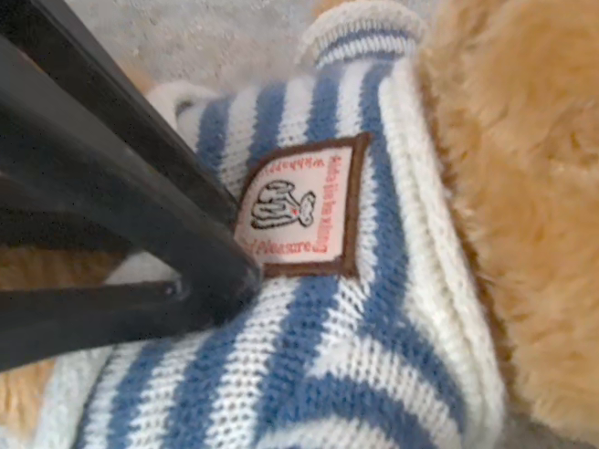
Q1. Give the range difference of the point at (188, 35) relative to the point at (593, 318). Give it in cm.
A1. 19.3 cm

Q2. I want to know how far the point at (506, 102) is from the point at (188, 35). Give it in cm.
A2. 22.4 cm

Q3. The point at (104, 69) closer than 20 cm to the lens? (Y/N)
A3. Y

Q4. Give me the range from the camera to the point at (420, 117). Give it in cm.
A4. 13.0 cm

Q5. Next, the distance between the point at (88, 314) and the point at (420, 117). Give it in cm.
A5. 7.7 cm

Q6. Give me the range from the camera to the point at (544, 390). Give it in cm.
A6. 12.2 cm

Q7. What's the z-distance of the point at (506, 102) from the camera, in cm?
A7. 11.7 cm

